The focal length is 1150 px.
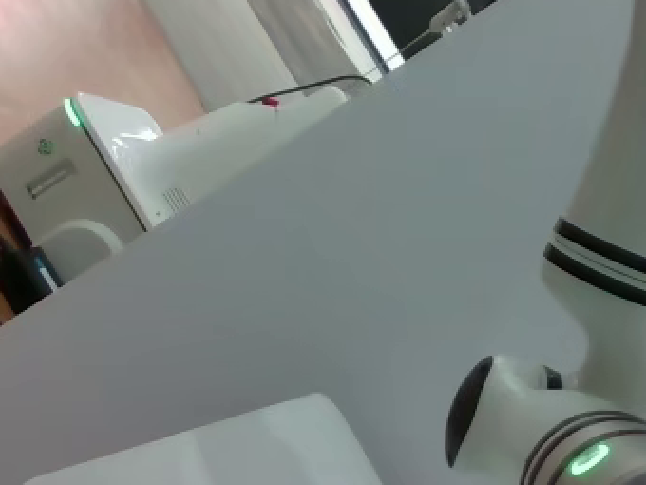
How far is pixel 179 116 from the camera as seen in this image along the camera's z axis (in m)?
3.537

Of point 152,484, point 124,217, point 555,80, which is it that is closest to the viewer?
point 152,484

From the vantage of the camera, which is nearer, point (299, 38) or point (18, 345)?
point (18, 345)

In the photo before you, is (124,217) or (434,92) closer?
(434,92)

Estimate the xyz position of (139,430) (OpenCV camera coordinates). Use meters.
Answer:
(-0.130, 0.135, 0.836)

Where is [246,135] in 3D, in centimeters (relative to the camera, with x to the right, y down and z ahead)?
(-13.5, -18.8, 204.7)

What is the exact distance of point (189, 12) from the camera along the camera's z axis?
13.506 ft

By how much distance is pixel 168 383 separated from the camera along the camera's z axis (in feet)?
2.724

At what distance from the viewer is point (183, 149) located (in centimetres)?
210.4

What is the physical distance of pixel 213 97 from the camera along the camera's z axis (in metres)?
3.921

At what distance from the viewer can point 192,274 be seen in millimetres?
826

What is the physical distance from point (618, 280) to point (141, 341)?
1.437 ft

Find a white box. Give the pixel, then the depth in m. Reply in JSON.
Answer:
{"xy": [86, 164], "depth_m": 2.107}

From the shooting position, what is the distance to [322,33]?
542.8 cm

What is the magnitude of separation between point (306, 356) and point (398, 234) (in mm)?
106

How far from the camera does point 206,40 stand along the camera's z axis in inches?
161.67

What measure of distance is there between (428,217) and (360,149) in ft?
0.223

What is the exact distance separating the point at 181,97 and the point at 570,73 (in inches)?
117.85
